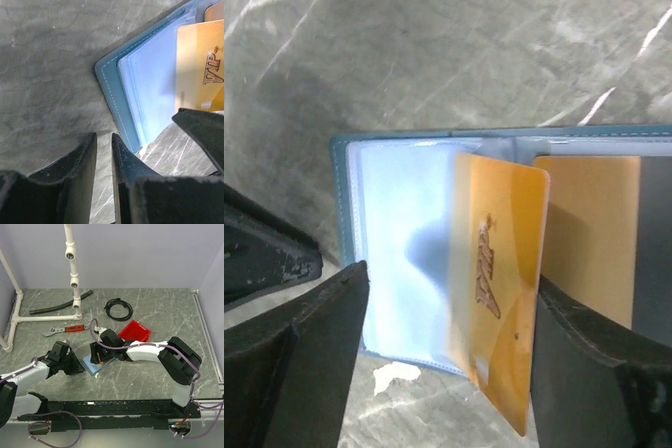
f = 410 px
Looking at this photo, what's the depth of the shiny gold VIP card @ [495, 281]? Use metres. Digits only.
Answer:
0.134
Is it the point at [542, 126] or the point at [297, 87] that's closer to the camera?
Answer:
point at [542, 126]
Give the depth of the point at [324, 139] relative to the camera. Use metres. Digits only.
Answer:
0.189
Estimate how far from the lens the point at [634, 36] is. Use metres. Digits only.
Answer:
0.127
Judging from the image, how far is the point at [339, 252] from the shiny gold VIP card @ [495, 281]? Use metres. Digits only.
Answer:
0.094
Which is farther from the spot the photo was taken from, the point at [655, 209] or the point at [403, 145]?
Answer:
point at [403, 145]
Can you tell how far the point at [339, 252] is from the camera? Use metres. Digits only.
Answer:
0.197
